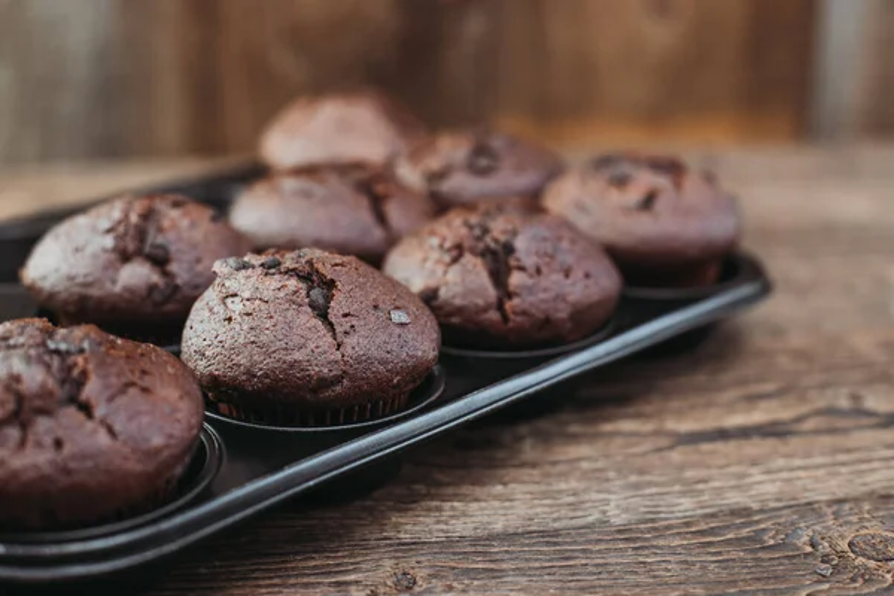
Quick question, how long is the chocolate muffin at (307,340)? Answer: 7.7 cm.
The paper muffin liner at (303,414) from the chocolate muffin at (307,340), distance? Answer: 2.3 cm.
